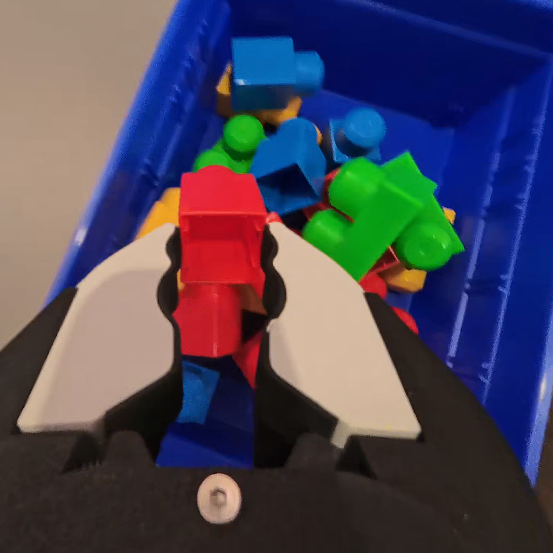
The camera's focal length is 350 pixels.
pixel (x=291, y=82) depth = 0.212 meters
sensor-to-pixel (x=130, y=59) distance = 0.264 meters
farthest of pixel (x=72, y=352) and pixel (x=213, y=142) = Pixel (x=213, y=142)
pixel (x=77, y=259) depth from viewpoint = 0.149 meters
